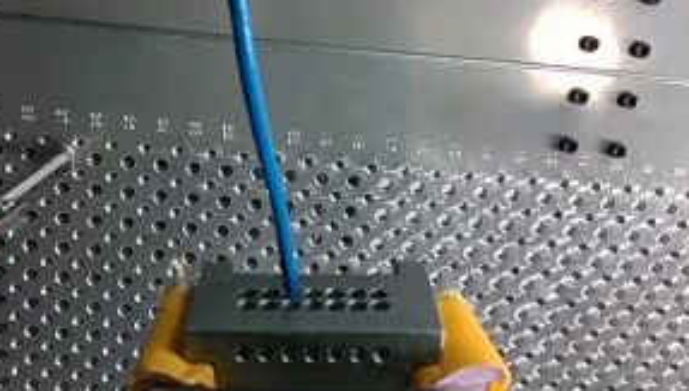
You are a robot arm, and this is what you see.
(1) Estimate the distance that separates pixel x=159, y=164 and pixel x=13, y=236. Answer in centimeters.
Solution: 10.5 cm.
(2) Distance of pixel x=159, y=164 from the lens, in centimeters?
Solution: 44.4 cm.
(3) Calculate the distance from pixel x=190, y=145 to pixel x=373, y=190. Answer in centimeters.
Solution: 11.6 cm.
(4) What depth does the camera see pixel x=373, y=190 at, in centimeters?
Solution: 45.3 cm.
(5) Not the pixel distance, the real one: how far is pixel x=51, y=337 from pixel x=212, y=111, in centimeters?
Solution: 18.7 cm.
